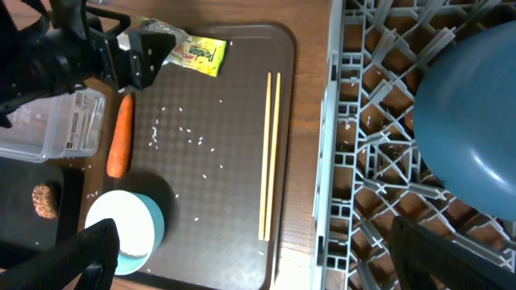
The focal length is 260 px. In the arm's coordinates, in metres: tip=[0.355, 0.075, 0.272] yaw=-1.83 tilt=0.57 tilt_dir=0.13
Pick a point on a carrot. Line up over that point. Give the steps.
Carrot: at (121, 145)
Where the gripper would land: (304, 187)
Error right in the picture ≈ -0.284 m
Error up in the picture ≈ 0.061 m
Picture right, in the arm's axes = (cos(yaw), sin(yaw)) = (cos(-1.83), sin(-1.83)) = (-0.256, -0.967)
Picture up, in the arm's axes = (-sin(yaw), cos(yaw)) = (0.967, -0.256)
Move = error right × picture right + error up × picture up = -0.284 × (-0.256, -0.967) + 0.061 × (0.967, -0.256) = (0.132, 0.259) m
Target = tip + move = (0.355, 0.075) + (0.132, 0.259) = (0.487, 0.334) m
Length of the move = √(0.132² + 0.259²) = 0.291 m
Lined up already (within 0.02 m)? 0.291 ≥ 0.02, so no
